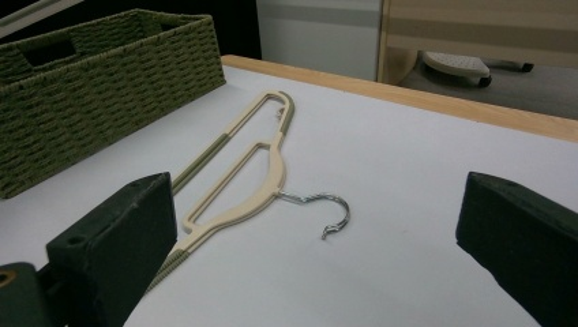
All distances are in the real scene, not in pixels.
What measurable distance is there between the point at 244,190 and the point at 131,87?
251 millimetres

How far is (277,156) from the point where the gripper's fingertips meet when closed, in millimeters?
254

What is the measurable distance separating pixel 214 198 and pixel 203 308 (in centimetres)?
12.4

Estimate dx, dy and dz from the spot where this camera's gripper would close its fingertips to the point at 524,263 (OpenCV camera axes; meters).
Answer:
(0.047, 0.017, -0.042)

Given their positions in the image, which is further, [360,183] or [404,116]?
[404,116]

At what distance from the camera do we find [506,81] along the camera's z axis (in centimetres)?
168.1

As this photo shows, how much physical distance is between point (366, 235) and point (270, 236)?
3.49 inches

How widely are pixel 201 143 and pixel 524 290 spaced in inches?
15.47

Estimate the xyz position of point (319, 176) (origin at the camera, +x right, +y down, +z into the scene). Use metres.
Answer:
(0.036, 0.015, 0.339)

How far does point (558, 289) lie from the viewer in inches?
2.49

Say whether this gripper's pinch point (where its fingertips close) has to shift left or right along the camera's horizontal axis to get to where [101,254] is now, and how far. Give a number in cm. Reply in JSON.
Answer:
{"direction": "left", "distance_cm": 4.7}

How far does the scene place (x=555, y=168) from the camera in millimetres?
308

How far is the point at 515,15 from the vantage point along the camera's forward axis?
1.10 meters

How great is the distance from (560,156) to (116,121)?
0.56 meters

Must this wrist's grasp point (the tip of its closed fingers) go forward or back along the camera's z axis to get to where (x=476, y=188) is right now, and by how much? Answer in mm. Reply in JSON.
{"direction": "back", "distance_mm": 31}

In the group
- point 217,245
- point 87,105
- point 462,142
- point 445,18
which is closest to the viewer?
point 217,245

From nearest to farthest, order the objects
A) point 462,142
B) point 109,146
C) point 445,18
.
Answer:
point 462,142 → point 109,146 → point 445,18

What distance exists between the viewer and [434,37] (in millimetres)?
1312

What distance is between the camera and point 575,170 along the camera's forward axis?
0.30m

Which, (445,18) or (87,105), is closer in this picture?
(87,105)

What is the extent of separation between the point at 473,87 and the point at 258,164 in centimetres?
174.8

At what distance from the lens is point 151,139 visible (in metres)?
0.44

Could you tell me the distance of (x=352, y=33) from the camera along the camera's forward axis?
4.850ft

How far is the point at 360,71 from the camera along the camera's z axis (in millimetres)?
1570

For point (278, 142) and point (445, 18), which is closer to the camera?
point (278, 142)

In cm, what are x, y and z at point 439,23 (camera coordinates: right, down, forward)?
(65.3, -60.3, 127.1)

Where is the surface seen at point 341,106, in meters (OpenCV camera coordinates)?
(0.081, -0.086, 0.455)
